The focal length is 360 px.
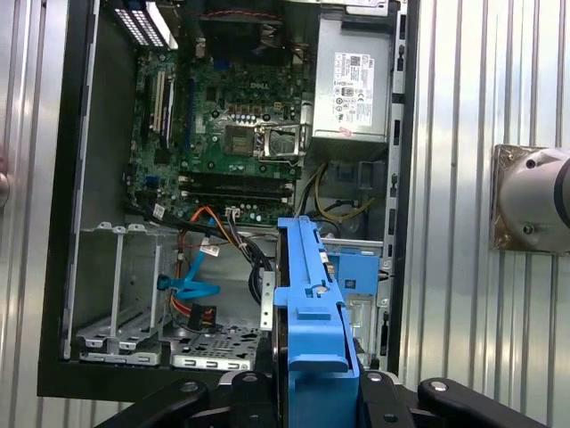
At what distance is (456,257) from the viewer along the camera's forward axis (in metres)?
0.530

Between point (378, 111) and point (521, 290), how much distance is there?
374 mm

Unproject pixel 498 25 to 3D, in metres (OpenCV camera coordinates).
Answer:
(0.334, -0.298, 0.541)

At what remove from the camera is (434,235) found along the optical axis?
530mm

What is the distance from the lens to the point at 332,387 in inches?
4.28

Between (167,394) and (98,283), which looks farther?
(98,283)

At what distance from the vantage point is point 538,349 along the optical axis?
0.524 metres

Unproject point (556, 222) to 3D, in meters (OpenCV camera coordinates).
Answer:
(0.349, 0.006, 0.446)

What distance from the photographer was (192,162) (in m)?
0.509

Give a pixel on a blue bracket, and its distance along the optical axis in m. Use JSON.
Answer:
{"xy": [313, 331], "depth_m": 0.114}

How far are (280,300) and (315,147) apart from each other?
1.002 ft

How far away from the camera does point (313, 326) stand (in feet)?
0.380

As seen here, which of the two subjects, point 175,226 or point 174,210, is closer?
point 175,226

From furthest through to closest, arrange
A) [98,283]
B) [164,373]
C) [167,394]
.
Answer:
[98,283] > [164,373] > [167,394]

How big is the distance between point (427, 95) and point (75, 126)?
1.565 ft

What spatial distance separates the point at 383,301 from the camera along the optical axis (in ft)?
1.171

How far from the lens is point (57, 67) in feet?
1.750

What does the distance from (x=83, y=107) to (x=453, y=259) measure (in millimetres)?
523
